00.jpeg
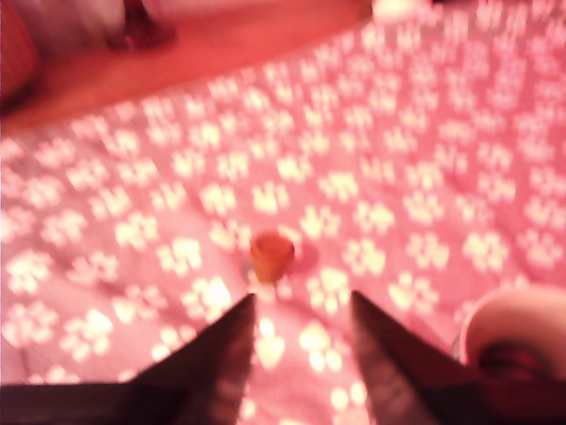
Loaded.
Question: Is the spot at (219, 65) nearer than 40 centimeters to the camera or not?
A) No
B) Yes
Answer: A

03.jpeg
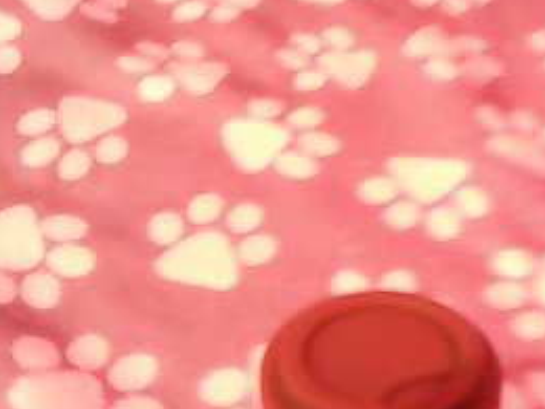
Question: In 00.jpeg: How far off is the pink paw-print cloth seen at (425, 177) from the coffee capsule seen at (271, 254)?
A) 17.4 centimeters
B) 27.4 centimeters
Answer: A

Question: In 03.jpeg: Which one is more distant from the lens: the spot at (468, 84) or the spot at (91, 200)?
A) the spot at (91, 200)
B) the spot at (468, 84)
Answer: B

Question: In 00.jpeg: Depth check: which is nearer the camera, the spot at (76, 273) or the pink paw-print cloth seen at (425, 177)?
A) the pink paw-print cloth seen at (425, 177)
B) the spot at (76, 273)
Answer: B

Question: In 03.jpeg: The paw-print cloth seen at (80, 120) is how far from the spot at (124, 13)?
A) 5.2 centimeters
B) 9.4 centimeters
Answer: A

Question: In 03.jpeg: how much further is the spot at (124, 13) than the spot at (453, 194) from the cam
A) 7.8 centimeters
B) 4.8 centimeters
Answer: B

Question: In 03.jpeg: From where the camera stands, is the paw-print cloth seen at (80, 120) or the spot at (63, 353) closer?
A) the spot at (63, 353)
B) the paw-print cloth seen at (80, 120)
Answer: A

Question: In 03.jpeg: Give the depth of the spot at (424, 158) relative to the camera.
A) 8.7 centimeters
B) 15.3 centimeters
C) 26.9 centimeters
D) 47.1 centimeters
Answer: C

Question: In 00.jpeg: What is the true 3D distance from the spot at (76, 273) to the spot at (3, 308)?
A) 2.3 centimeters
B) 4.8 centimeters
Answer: B

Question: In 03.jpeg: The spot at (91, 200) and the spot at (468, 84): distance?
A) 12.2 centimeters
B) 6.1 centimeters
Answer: A

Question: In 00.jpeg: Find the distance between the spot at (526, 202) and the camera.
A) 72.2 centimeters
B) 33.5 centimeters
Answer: B

